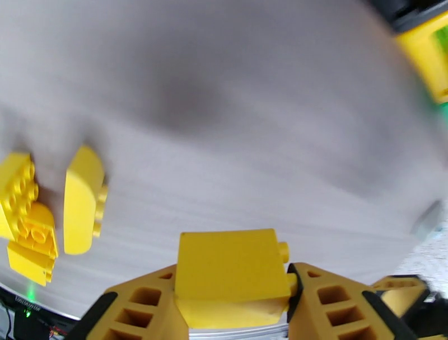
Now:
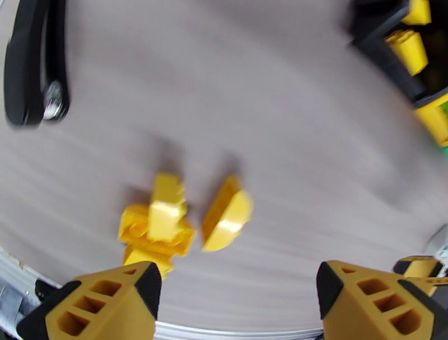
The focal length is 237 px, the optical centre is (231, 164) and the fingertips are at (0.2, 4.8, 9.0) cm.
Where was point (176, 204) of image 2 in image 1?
[8, 193]
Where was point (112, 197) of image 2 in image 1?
out of view
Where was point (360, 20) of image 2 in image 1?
out of view
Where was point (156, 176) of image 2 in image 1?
[6, 157]
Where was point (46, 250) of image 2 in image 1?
out of view
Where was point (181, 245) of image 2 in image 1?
[49, 243]
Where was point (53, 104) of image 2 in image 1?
out of view
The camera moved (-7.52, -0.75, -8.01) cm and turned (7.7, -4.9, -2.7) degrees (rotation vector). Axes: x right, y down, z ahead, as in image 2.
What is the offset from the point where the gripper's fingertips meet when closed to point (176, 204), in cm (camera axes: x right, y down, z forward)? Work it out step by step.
Same point in image 1: (8, 193)
Lens distortion: too large to triangulate
Depth by eye ≈ 15.5 cm
Right of the camera = (x - centre x) * depth / focal length = (176 - 231) * 15.5 / 237 = -3.6 cm
Down from the camera = (y - centre y) * depth / focal length = (204 - 164) * 15.5 / 237 = 2.6 cm
Offset = (right, down, depth) - fingertips = (-3.6, 2.6, 15.5) - (0.2, 4.8, 9.0) = (-3.8, -2.2, 6.5) cm
Between the fingers? no
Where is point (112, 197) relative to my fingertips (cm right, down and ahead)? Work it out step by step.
Same point in image 1: out of view, so can't triangulate
Depth by eye ≈ 18.8 cm
Right of the camera ≈ -10.6 cm
Down from the camera ≈ 2.9 cm
Offset = (right, down, depth) - fingertips = (-10.6, 2.9, 18.8) - (0.2, 4.8, 9.0) = (-10.8, -1.9, 9.8) cm
Between the fingers? no
